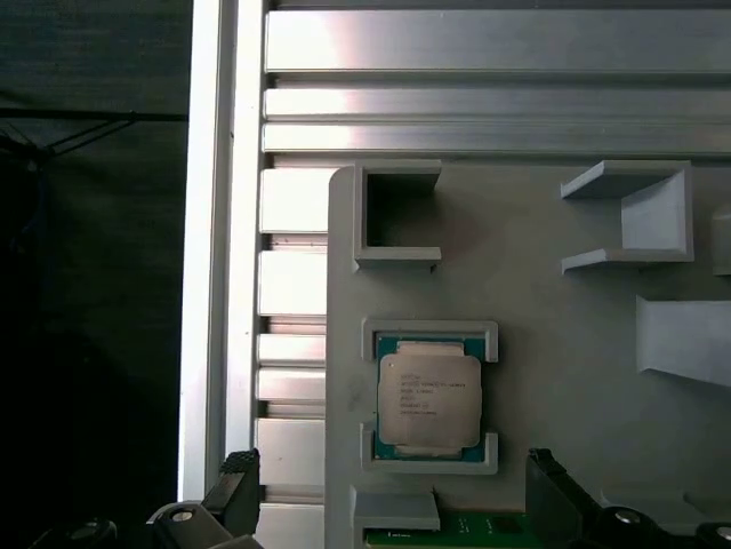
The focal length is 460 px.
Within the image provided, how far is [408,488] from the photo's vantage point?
0.202 m

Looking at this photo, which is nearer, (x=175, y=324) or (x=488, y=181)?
(x=488, y=181)

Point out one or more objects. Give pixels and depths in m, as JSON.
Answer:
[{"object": "grey holder plate", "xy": [548, 342], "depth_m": 0.205}, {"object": "cpu", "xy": [430, 399], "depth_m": 0.190}]

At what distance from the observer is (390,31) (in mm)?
221

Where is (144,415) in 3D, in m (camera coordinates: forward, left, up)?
(1.066, 0.518, -0.323)

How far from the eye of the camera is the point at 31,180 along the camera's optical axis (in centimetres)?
105.6

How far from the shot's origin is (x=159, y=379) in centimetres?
106.7

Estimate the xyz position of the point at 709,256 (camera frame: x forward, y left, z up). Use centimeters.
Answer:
(20.5, -15.9, 1.0)

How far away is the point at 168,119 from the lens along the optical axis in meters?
1.040

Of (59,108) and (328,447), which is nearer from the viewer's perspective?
(328,447)

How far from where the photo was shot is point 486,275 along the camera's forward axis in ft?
0.681

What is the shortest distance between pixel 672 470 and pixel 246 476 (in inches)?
7.45

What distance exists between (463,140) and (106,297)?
1.093 m

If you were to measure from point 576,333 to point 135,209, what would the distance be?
1113mm

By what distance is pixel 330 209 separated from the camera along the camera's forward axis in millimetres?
213

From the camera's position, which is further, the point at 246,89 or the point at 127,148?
the point at 127,148

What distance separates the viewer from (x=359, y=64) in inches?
8.70

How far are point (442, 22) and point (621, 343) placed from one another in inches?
6.86
